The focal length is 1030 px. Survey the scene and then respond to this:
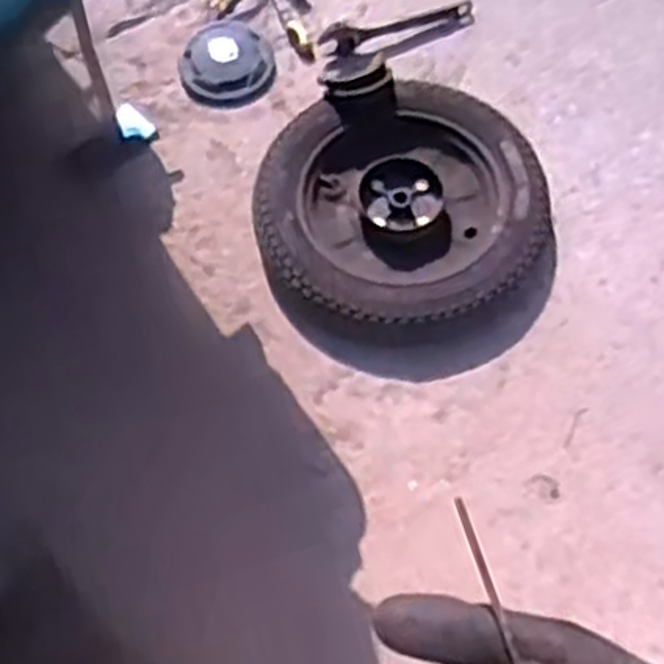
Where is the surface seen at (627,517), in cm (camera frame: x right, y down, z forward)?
(40.2, 25.2, 141.2)

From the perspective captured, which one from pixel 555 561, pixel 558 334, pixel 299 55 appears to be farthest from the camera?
pixel 299 55

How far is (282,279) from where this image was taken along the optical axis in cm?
152.8

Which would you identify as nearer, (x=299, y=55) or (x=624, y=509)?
(x=624, y=509)

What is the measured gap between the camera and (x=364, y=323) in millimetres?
1517

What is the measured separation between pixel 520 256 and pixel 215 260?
0.474 m

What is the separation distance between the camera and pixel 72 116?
68.43 inches

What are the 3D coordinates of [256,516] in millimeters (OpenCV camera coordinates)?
(-106, 256, 1449)

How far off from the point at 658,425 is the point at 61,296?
914 millimetres

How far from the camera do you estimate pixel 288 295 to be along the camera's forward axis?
1.538m

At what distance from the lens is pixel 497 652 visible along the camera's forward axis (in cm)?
33.6

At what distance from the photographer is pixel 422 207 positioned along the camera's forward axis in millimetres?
1595

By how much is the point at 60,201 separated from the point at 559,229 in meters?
0.809

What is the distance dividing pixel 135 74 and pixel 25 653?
0.974m

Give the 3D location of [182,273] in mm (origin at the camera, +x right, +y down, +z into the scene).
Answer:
(-234, -92, 1602)

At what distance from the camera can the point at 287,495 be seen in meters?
1.454

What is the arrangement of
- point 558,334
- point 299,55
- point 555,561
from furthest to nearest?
1. point 299,55
2. point 558,334
3. point 555,561

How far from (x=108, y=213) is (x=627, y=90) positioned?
0.903 meters

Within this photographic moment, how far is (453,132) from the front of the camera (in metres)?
1.599

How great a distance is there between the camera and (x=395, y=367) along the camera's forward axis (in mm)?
1511

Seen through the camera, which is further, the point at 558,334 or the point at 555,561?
the point at 558,334

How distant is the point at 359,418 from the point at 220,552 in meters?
0.269

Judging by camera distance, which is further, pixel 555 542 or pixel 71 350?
pixel 71 350
